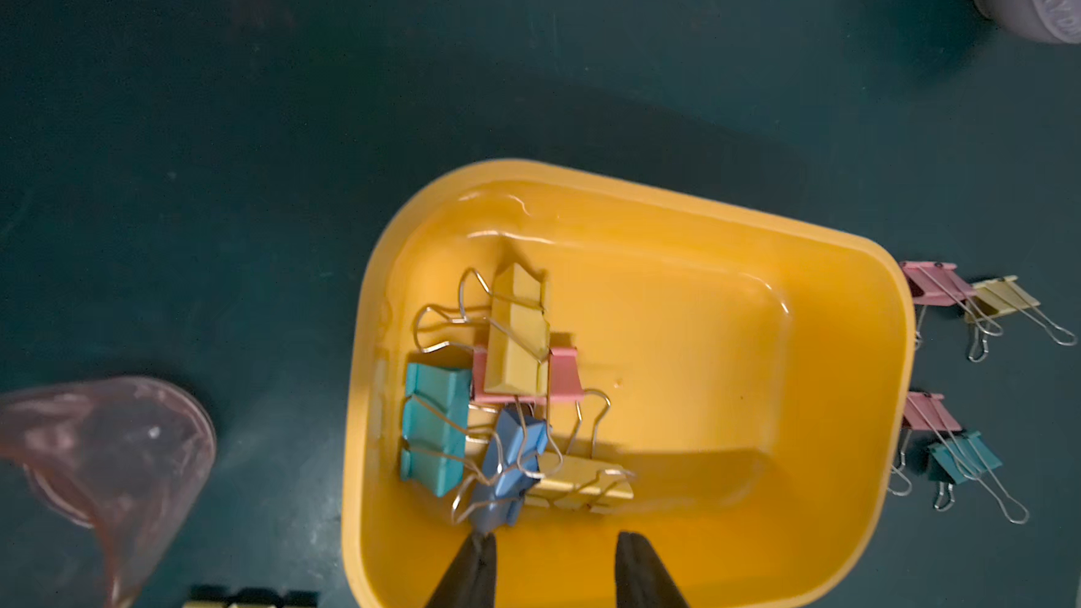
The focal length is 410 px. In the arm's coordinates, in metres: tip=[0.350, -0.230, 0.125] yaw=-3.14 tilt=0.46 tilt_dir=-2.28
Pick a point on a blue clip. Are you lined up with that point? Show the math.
Blue clip: at (439, 385)
Where the gripper would land: (489, 412)
Gap right in the image ≈ -0.022 m
Gap up in the image ≈ 0.015 m
Image right, in the arm's axes = (cos(yaw), sin(yaw)) = (cos(-3.14), sin(-3.14)) = (-1.000, -0.002)
Image up, in the arm's axes = (-sin(yaw), cos(yaw)) = (0.002, -1.000)
Move = gap right · image right + gap up · image up = -0.022 · (-1.000, -0.002) + 0.015 · (0.002, -1.000) = (0.022, -0.015) m
New position = tip + move = (0.350, -0.230) + (0.022, -0.015) = (0.372, -0.245) m
Distance to move = √(0.022² + (-0.015)²) = 0.027 m
Lined up (within 0.02 m)? 0.027 ≥ 0.02, so no
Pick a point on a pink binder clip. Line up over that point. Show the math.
Pink binder clip: at (938, 285)
Where the gripper would land: (489, 412)
Gap right in the image ≈ 0.297 m
Gap up in the image ≈ 0.051 m
Image right, in the arm's axes = (cos(yaw), sin(yaw)) = (cos(-3.14), sin(-3.14)) = (-1.000, -0.002)
Image up, in the arm's axes = (-sin(yaw), cos(yaw)) = (0.002, -1.000)
Move = gap right · image right + gap up · image up = 0.297 · (-1.000, -0.002) + 0.051 · (0.002, -1.000) = (-0.297, -0.052) m
New position = tip + move = (0.350, -0.230) + (-0.297, -0.052) = (0.053, -0.282) m
Distance to move = √((-0.297)² + (-0.052)²) = 0.302 m
Already lined up (within 0.02 m)? 0.302 ≥ 0.02, so no
